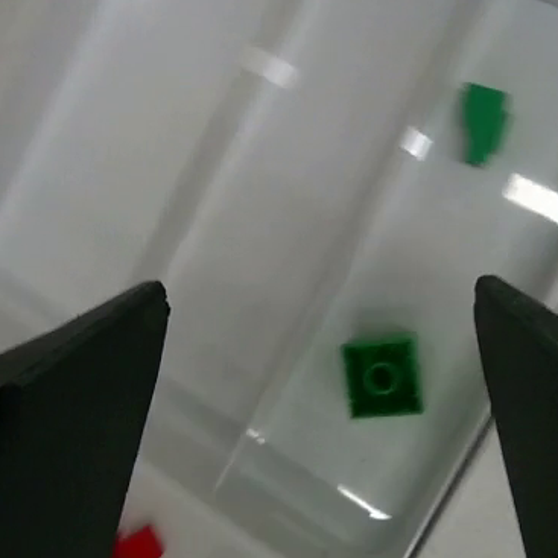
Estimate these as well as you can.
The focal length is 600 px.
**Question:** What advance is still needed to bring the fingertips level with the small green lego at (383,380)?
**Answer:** About 2.6 cm

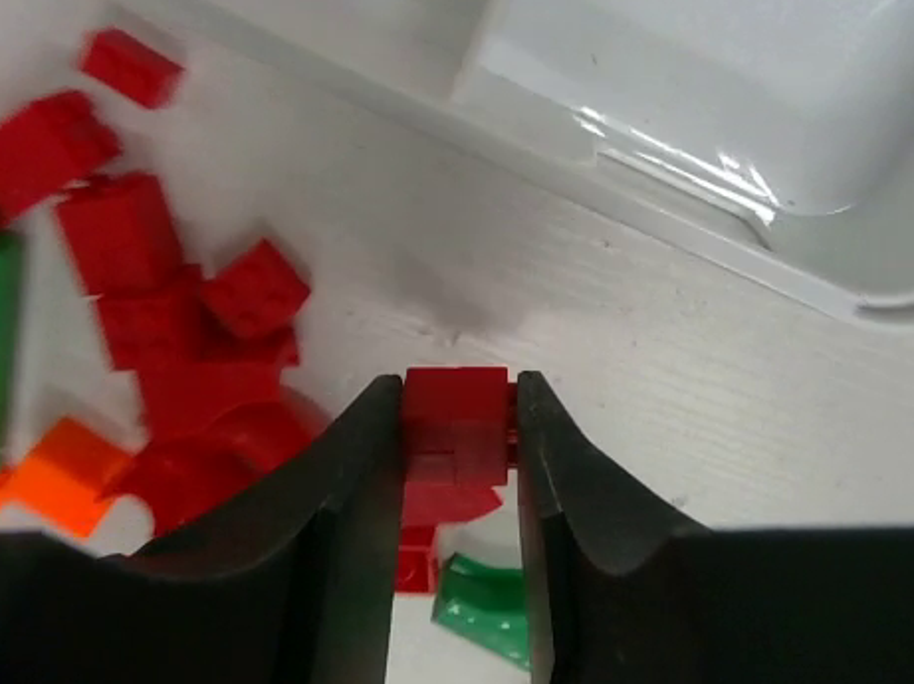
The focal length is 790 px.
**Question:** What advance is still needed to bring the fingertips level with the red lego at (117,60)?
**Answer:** About 4.5 cm

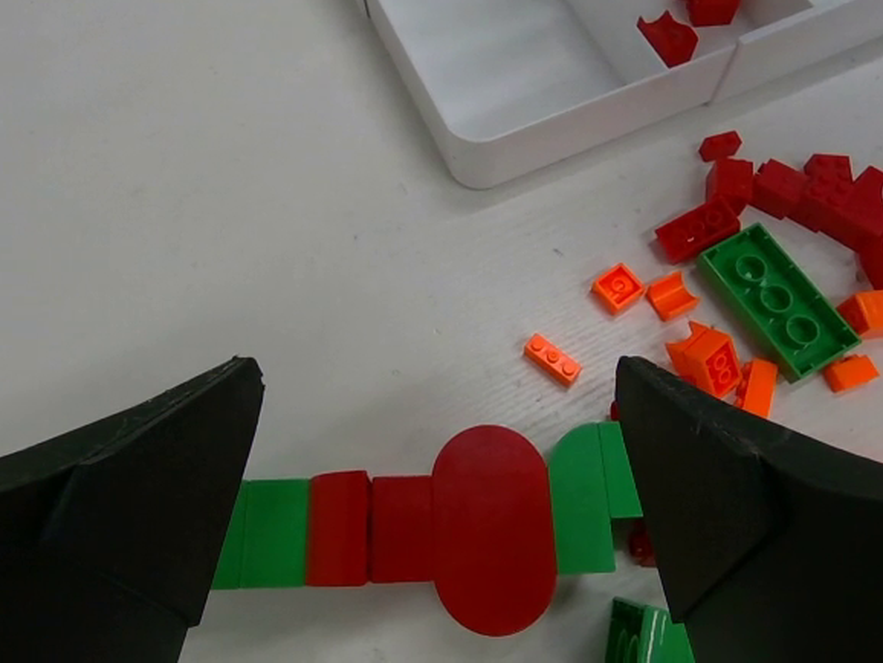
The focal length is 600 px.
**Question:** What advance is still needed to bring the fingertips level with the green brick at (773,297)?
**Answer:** About 7.8 cm

